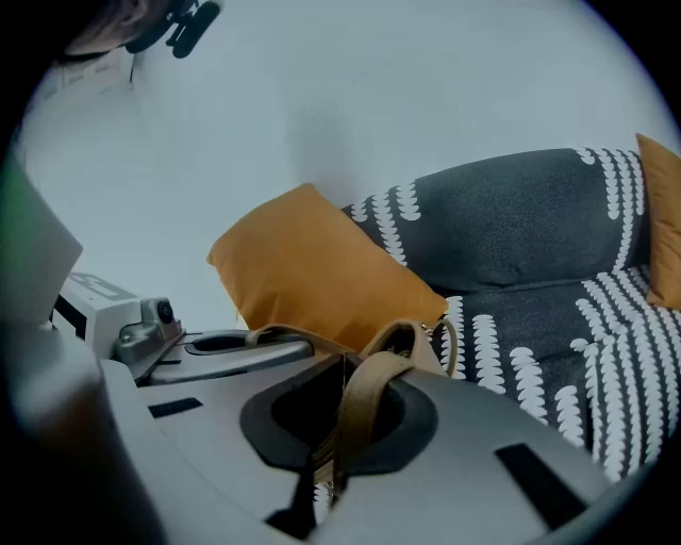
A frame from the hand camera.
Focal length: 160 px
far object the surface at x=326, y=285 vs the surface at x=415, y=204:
surface at x=415, y=204
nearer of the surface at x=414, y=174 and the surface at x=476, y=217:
surface at x=476, y=217
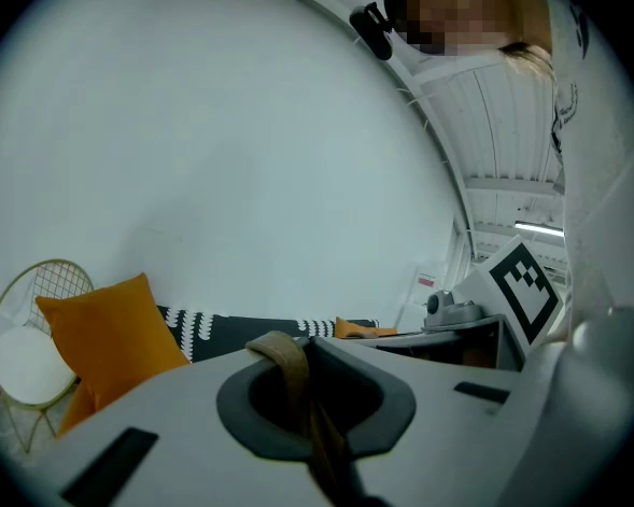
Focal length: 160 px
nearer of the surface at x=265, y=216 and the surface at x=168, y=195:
surface at x=168, y=195
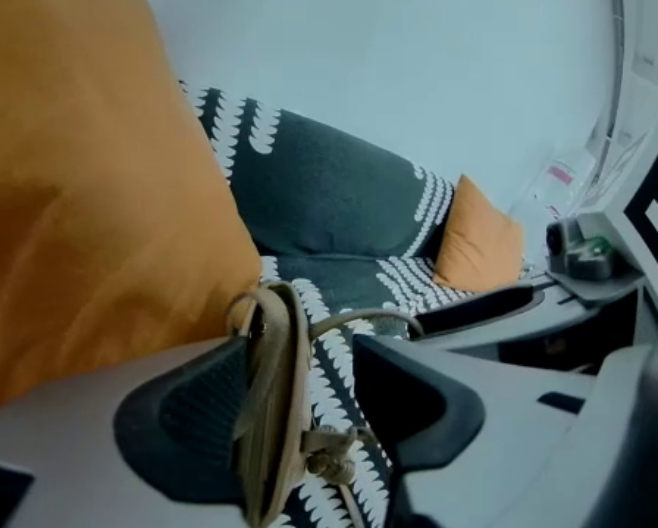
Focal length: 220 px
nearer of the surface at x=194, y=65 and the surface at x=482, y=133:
surface at x=194, y=65
